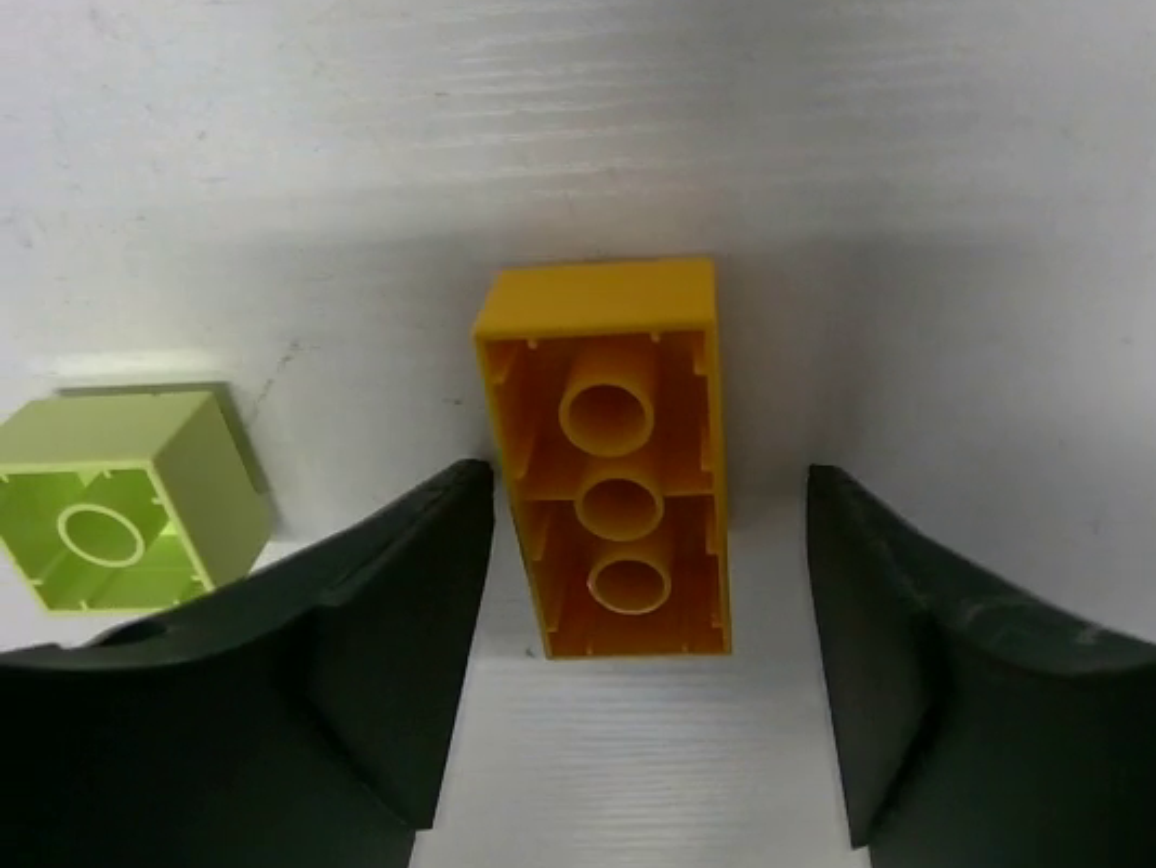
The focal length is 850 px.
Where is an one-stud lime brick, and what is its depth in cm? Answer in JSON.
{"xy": [133, 507], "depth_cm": 13.1}
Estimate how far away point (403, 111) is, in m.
0.117
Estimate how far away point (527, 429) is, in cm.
12.6
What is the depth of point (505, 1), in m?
0.109
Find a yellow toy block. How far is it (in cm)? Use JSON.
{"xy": [594, 351], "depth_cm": 11.9}
